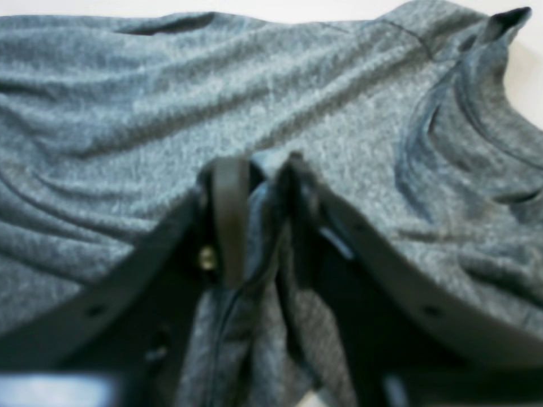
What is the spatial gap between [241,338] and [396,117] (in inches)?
6.81

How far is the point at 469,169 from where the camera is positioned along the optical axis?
0.193 meters

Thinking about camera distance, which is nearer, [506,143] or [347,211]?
[347,211]

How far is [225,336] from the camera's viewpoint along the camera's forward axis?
150 millimetres

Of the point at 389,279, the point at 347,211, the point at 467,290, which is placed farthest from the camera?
the point at 467,290

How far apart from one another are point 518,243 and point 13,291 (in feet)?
0.993

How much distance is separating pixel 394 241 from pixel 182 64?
0.644 ft

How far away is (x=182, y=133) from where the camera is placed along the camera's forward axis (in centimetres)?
22.8

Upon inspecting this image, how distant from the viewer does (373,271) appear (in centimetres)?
6.6

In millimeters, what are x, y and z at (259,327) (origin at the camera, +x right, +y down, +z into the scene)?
(-6, 62, 154)

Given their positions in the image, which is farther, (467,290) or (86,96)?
(86,96)

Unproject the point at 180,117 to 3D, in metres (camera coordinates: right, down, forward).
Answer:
(-0.067, -0.063, 0.227)

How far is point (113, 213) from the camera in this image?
0.207 m

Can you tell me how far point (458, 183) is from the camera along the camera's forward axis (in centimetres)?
17.8

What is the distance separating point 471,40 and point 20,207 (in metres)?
0.341

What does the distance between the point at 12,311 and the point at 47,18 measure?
0.260 meters

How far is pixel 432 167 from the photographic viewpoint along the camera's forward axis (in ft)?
0.598

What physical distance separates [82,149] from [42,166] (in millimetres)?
36

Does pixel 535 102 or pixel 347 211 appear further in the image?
pixel 535 102

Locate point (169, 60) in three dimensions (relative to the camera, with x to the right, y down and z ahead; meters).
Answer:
(-0.079, -0.110, 0.237)

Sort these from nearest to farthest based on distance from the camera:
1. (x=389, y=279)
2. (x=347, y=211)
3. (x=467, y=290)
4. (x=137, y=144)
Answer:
1. (x=389, y=279)
2. (x=347, y=211)
3. (x=467, y=290)
4. (x=137, y=144)

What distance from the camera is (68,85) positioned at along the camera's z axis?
247 millimetres

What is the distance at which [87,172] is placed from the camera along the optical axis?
0.227 meters
